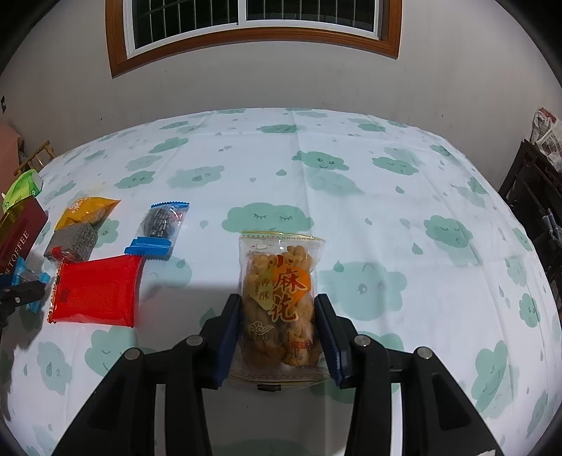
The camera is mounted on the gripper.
I need the actual distance from the spot at pixel (425, 329) to the spot at pixel (260, 190), not the on-screen one. About 18.2 cm
How far back from the lens is the spot at pixel (301, 347)? About 9.1 cm
Estimate the camera's range to the spot at pixel (239, 420). About 8.3 cm
What's the depth to the spot at pixel (400, 221)? About 17.7 cm
Going by depth from the camera, is the spot at pixel (140, 122) the nearer one relative to the spot at pixel (260, 190)? (Y/N) N
